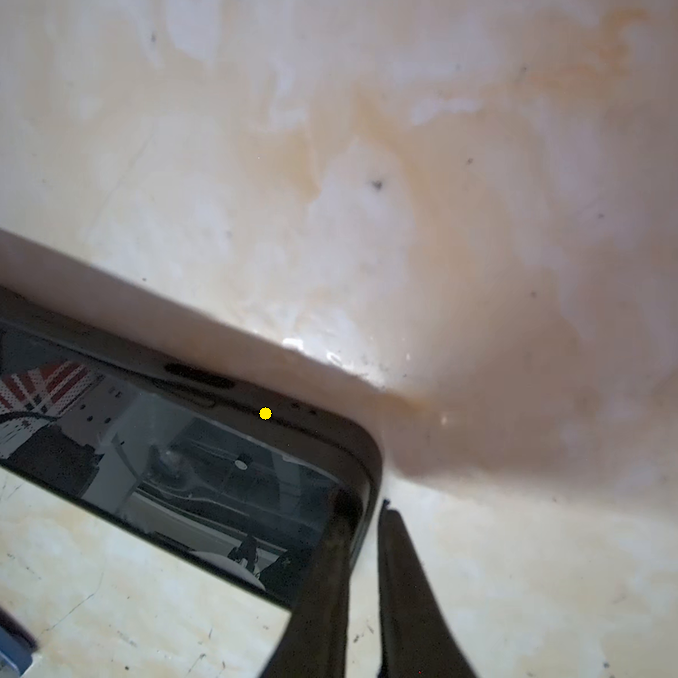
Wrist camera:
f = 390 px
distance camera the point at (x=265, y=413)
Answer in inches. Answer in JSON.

{"value_in": 3.9}

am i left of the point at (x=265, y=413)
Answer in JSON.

{"value": false}

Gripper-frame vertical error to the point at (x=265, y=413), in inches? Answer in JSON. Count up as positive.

{"up_in": 1.0}

